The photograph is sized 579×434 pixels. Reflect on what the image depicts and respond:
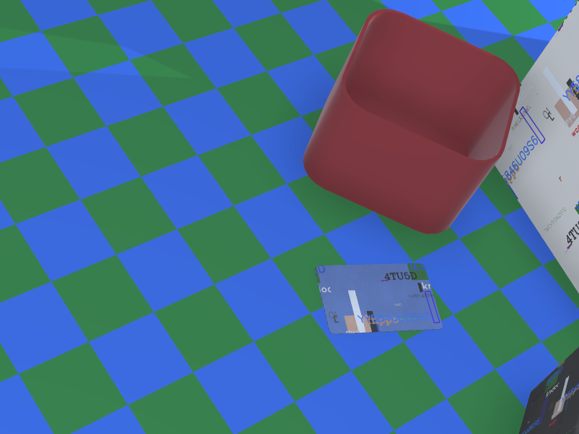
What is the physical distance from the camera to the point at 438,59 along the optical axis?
2.749 ft

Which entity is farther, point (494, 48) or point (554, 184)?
point (494, 48)

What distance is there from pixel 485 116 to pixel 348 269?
174mm

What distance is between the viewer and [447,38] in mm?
820

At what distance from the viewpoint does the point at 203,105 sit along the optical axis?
0.831 meters

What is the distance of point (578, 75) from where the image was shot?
782mm

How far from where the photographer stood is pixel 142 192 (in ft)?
2.527

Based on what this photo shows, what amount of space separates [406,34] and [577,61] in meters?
0.129

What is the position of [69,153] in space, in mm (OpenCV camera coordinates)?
(-153, -44, 771)

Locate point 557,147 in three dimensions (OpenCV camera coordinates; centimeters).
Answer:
(19.8, -5.1, 81.7)

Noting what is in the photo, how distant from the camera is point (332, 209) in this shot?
2.661 ft

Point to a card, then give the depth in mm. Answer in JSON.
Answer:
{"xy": [377, 298], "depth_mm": 777}

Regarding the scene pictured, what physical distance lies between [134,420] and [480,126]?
1.194ft

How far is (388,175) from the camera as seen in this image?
0.788 metres

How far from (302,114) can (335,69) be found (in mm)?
62

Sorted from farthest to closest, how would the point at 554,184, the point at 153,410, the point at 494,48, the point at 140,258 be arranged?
1. the point at 494,48
2. the point at 554,184
3. the point at 140,258
4. the point at 153,410

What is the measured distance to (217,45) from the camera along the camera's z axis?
870 mm

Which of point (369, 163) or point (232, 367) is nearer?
point (232, 367)
